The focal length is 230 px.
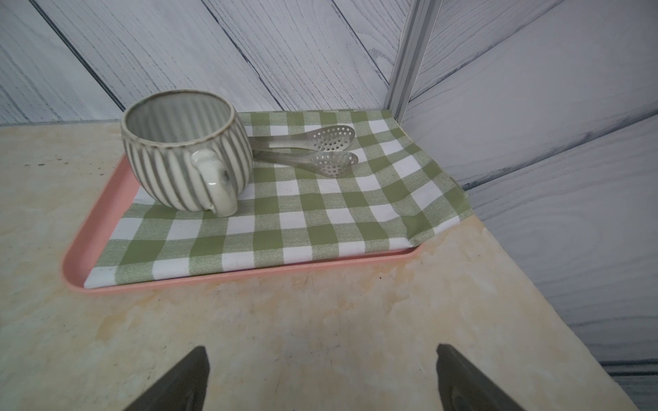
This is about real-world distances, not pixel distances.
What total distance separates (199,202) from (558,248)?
0.361 m

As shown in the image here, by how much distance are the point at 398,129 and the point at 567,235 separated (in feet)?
0.714

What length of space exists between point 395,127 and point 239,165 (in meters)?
0.234

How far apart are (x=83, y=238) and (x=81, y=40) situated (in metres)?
0.262

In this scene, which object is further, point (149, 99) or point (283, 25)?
point (283, 25)

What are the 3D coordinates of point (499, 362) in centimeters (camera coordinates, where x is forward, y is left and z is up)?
(17.5, -13.3, -10.4)

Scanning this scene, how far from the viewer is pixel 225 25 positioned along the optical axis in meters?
0.312

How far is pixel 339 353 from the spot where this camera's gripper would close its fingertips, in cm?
8.5

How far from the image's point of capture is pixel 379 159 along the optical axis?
0.964ft

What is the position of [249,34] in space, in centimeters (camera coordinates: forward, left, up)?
(32.4, 10.6, 23.8)

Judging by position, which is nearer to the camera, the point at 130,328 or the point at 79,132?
the point at 130,328

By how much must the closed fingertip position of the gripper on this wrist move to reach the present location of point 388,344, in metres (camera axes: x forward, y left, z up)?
(0.080, -0.048, -0.040)

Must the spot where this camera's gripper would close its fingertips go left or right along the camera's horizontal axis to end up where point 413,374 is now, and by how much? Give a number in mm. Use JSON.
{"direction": "right", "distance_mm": 62}

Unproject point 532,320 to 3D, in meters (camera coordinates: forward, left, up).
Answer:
(0.199, -0.179, -0.084)

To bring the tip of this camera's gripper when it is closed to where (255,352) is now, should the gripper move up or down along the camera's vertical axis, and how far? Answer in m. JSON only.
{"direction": "down", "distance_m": 0.039}

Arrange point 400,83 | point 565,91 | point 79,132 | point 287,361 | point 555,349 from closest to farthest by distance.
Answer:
point 287,361
point 555,349
point 565,91
point 79,132
point 400,83

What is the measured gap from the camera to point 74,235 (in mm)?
204

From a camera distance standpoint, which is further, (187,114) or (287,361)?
(187,114)

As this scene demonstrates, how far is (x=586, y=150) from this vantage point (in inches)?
8.51

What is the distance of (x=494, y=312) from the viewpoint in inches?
7.87

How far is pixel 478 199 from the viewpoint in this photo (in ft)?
1.055

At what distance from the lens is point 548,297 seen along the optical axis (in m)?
0.257

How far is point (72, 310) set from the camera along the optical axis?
167 millimetres

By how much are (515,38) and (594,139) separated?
0.133 meters

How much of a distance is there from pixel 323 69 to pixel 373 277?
0.320 meters

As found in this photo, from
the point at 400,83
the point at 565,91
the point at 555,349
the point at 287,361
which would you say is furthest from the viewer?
the point at 400,83

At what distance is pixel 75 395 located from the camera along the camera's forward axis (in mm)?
139
